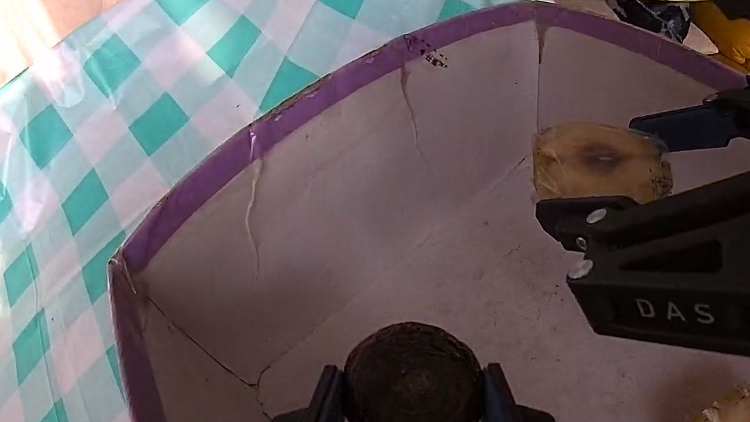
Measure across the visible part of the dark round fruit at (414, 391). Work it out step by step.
True size ≈ 3.7 cm
Opposite edges: (344, 391), (481, 391)
Size in the image = 481 − 344 = 137 px
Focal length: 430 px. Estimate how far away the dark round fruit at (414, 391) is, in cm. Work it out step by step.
Depth = focal length × true size ÷ size in the image = 430 × 3.7 ÷ 137 = 11.6 cm
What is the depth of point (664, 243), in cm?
8.6
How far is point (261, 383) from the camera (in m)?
0.21
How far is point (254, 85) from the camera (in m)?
0.35
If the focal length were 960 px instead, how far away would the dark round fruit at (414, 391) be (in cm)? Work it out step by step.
Depth = focal length × true size ÷ size in the image = 960 × 3.7 ÷ 137 = 25.9 cm
